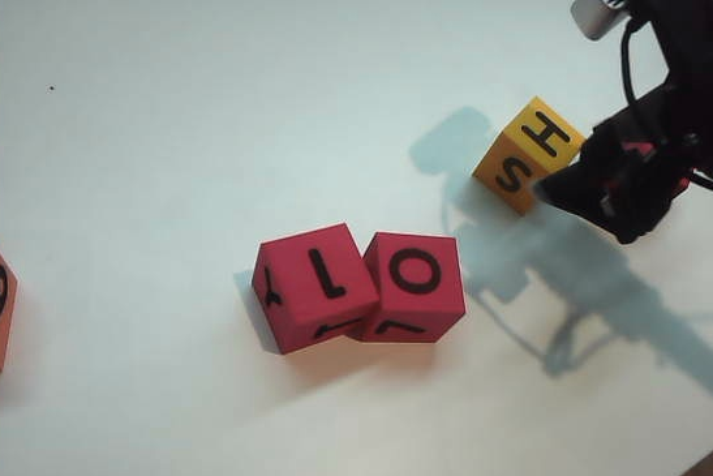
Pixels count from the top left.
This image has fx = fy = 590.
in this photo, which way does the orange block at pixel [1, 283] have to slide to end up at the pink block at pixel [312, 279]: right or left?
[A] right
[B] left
[A]

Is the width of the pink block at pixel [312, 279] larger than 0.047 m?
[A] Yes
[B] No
[A]

